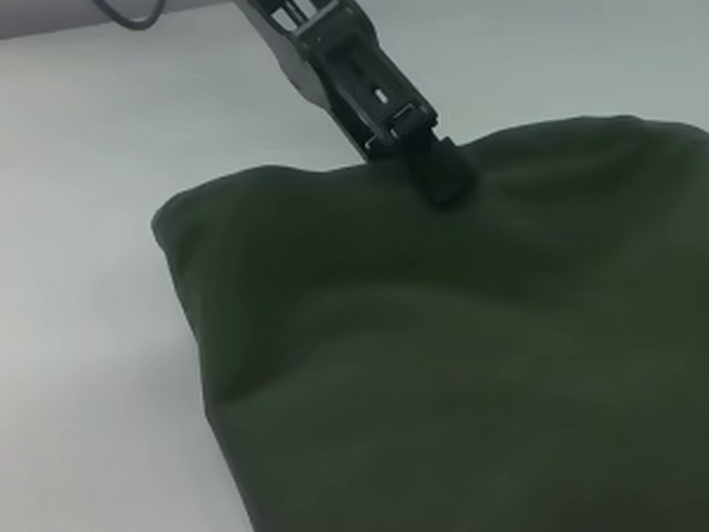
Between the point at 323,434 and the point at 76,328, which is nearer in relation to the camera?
the point at 323,434

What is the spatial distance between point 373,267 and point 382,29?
280mm

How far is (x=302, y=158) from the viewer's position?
2.003ft

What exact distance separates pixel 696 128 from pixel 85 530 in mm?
297

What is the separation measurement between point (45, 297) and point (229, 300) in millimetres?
77

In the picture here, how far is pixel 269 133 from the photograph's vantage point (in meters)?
0.640

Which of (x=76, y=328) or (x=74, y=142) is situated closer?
(x=76, y=328)

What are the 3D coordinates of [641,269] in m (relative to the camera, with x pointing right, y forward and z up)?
(0.098, 0.482, -0.001)

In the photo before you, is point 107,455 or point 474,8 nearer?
point 107,455

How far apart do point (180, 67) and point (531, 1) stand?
19.5 cm

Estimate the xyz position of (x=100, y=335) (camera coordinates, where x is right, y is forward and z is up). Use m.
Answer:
(-0.086, 0.496, -0.023)

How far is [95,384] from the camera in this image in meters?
0.468

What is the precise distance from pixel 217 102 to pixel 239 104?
0.035 feet

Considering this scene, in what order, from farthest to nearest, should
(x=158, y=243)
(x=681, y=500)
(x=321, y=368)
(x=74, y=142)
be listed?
1. (x=74, y=142)
2. (x=158, y=243)
3. (x=321, y=368)
4. (x=681, y=500)

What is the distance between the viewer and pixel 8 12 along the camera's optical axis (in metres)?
0.815

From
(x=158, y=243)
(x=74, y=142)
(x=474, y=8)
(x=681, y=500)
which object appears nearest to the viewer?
(x=681, y=500)

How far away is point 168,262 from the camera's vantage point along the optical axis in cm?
53.0

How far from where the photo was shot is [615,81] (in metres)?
0.652

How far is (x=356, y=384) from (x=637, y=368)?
0.085m

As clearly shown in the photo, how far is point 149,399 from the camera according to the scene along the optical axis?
0.456 m

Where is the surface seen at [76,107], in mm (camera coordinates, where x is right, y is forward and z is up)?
(-133, 694, 77)

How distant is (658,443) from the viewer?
39.8 cm

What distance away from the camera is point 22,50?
0.775 m
